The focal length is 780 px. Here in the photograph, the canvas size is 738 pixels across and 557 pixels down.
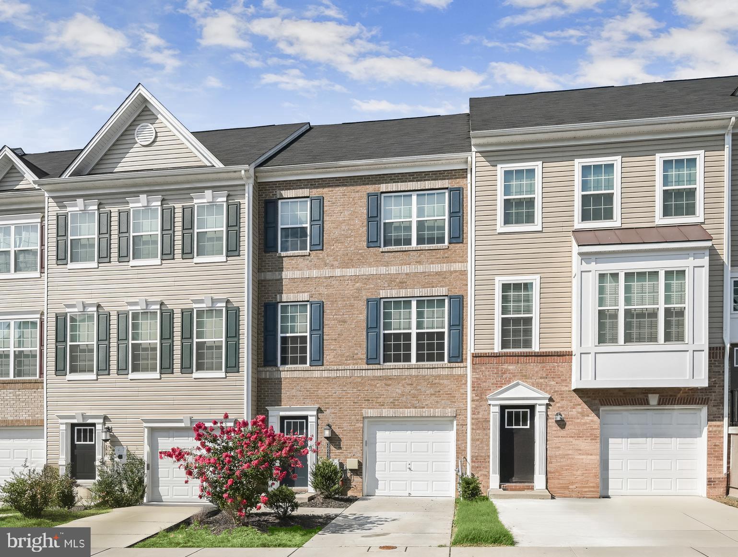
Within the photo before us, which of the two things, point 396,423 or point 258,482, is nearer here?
point 258,482

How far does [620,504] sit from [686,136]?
8.98m

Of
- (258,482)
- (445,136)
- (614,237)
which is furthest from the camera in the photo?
(445,136)

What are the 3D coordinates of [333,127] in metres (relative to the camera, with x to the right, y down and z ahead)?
(-1.13, -4.89, 25.31)

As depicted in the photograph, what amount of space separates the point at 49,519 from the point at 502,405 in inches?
440

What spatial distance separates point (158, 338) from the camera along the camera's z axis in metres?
21.9

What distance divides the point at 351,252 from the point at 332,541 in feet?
28.7

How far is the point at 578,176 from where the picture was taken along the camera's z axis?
775 inches

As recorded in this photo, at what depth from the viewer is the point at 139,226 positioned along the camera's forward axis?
22328 mm

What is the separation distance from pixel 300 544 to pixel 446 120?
14.4 metres

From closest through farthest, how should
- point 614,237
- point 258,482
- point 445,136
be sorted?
point 258,482, point 614,237, point 445,136

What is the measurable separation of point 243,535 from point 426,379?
7041 mm

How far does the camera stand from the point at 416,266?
2097cm

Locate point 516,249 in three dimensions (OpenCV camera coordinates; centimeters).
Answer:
(375, -73, 1991)

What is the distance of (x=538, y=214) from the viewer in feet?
65.1

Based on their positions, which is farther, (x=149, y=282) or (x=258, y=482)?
(x=149, y=282)

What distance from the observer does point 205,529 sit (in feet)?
52.7

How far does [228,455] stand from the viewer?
52.4 feet

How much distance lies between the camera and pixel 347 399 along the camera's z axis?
21.0 meters

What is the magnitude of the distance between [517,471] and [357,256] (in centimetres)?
702

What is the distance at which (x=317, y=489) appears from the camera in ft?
65.6

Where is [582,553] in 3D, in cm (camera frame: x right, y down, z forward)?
(351, 451, 1281)

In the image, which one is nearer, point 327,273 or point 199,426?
point 199,426
